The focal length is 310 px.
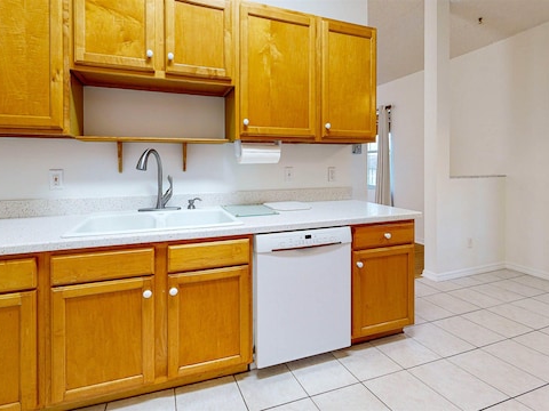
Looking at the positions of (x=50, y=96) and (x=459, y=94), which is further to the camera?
(x=459, y=94)

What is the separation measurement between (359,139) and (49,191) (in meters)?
2.01

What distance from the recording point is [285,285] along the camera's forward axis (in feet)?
5.43

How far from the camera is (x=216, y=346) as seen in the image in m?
1.53

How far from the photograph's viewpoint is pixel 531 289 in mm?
3166

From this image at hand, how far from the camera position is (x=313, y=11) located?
234 centimetres

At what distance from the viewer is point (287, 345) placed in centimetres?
168

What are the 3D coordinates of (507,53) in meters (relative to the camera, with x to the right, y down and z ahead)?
(2.49, -1.66, 3.70)

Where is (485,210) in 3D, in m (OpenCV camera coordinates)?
(2.22, 0.05, 3.61)

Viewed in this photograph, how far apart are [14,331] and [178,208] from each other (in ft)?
3.36

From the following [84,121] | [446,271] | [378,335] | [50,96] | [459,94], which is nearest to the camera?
[50,96]

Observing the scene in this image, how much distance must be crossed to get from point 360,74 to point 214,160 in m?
1.14

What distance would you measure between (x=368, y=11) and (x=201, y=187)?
2.52 m

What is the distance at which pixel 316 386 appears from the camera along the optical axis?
1641 mm

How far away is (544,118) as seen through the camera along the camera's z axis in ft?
11.1

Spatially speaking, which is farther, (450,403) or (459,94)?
(459,94)

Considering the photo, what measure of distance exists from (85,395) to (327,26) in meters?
2.41

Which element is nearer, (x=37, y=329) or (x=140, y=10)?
(x=37, y=329)

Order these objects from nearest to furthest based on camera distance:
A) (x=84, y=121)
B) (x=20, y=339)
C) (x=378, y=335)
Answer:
(x=20, y=339) < (x=84, y=121) < (x=378, y=335)

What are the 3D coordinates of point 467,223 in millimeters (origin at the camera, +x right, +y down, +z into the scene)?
(1962, 183, 3474)

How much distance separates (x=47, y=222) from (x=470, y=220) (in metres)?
3.77

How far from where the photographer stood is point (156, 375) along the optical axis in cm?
141

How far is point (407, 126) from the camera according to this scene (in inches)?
198
